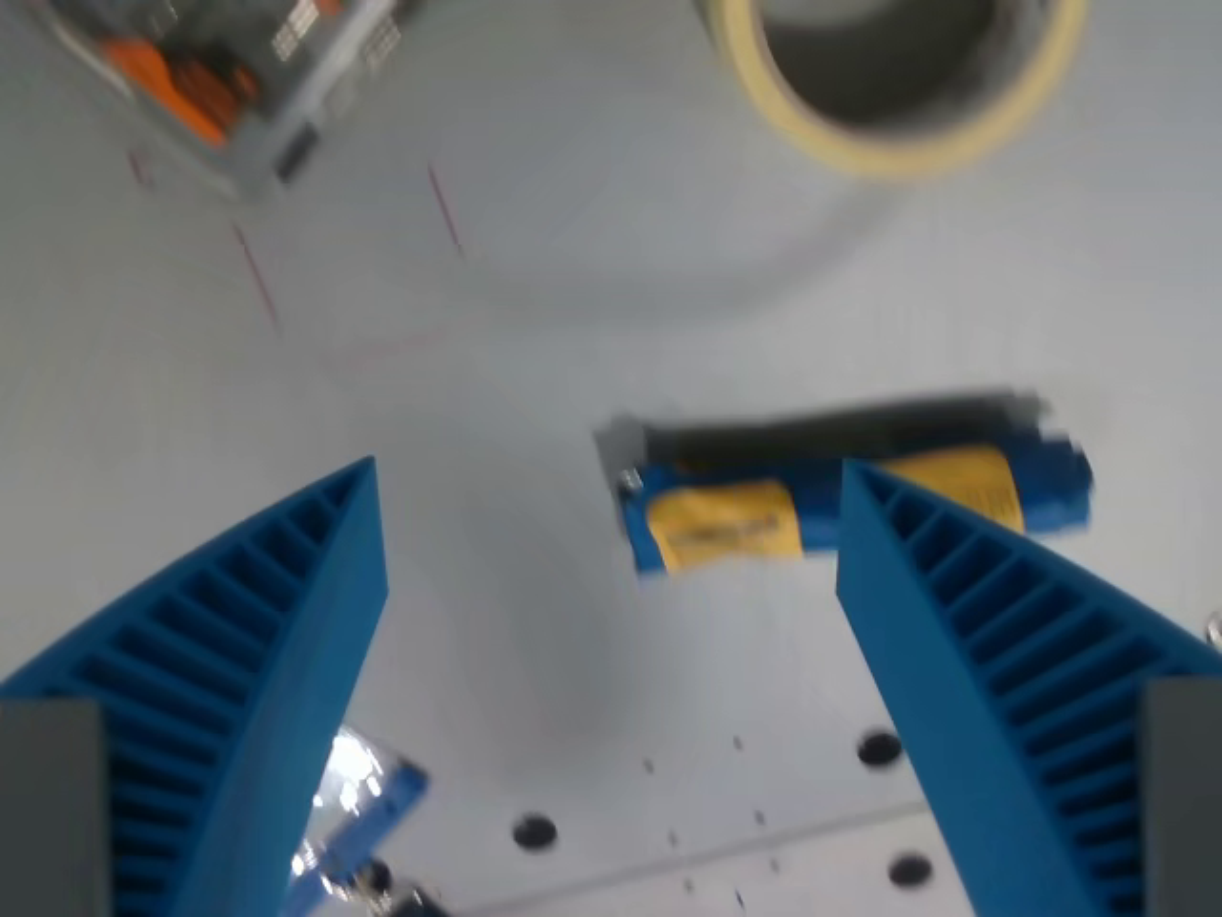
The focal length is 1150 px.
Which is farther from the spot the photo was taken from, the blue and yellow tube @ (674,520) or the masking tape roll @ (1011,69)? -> the blue and yellow tube
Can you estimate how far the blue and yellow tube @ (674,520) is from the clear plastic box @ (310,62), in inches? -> approximately 7.1 inches
